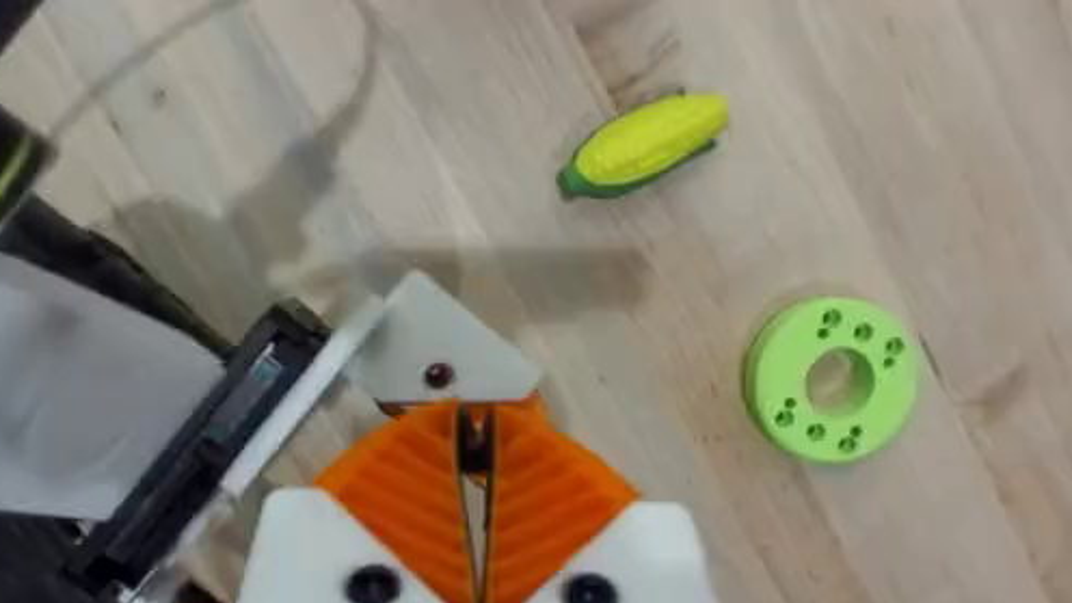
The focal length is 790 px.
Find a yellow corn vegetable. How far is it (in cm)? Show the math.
Pixel: (647, 143)
Opposite edges: (560, 186), (727, 103)
Size in pixels = sqrt((727 - 560)**2 + (186 - 103)**2) = 186 px
Physical size ~ 9.1 cm
Distance from the camera = focal length * physical size / size in pixels = 790 * 9.1 / 186 = 38.7 cm
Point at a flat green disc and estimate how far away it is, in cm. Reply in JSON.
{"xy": [831, 377], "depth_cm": 43.3}
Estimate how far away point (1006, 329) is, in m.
0.44
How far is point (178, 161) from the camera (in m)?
0.40
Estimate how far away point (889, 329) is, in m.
0.41
